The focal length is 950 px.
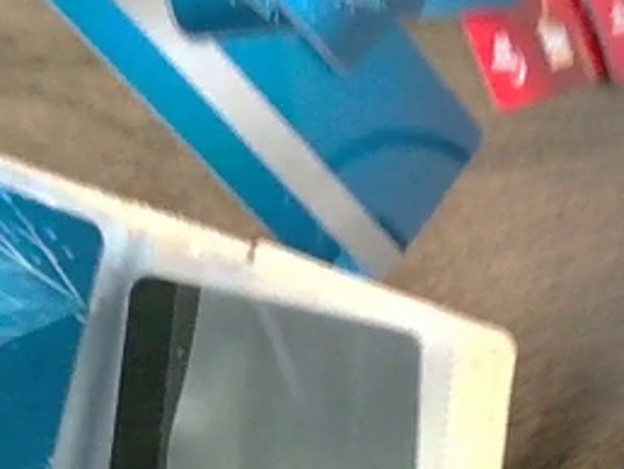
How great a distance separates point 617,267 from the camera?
0.213 meters

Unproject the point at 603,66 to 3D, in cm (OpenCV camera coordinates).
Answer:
(7.1, -4.1, 22.6)

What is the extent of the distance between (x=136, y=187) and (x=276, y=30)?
0.132 ft

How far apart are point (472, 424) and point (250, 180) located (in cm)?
6.3

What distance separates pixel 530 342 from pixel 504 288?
1.3 centimetres

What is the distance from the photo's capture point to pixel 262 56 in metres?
0.172

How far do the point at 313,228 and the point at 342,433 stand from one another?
0.036m

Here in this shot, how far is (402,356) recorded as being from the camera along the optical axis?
173 millimetres

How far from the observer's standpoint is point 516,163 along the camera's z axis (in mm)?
202

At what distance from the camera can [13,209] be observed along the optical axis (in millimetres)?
132

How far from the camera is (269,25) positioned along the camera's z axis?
0.568 ft

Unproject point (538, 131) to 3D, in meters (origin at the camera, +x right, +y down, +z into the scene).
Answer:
(0.050, -0.023, 0.208)

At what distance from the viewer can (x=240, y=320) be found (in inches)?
6.05

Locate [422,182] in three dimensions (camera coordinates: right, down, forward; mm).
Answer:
(22, -10, 186)

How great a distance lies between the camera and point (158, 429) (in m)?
0.138

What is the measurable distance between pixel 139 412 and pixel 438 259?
0.232ft

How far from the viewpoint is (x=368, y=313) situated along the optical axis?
172mm
